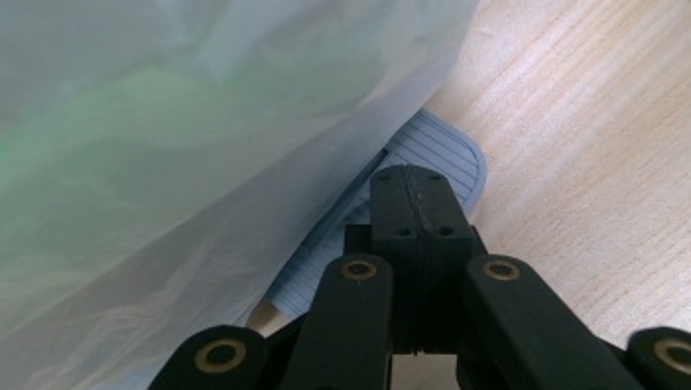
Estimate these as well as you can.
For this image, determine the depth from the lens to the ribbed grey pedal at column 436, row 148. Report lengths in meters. 0.125 m
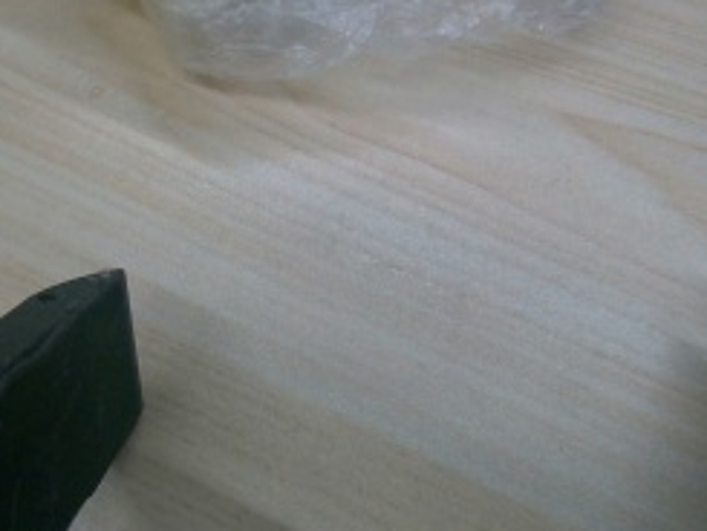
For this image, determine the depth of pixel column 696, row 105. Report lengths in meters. 0.119 m
